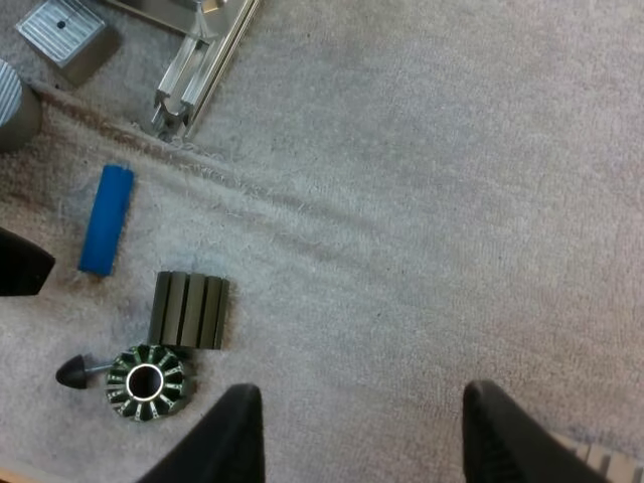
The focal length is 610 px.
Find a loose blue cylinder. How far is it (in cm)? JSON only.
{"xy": [106, 217], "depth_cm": 35.8}
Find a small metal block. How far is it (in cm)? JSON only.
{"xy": [60, 30], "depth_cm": 36.4}
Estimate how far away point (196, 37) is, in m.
0.373
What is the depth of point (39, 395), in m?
0.350
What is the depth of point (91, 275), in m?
0.365
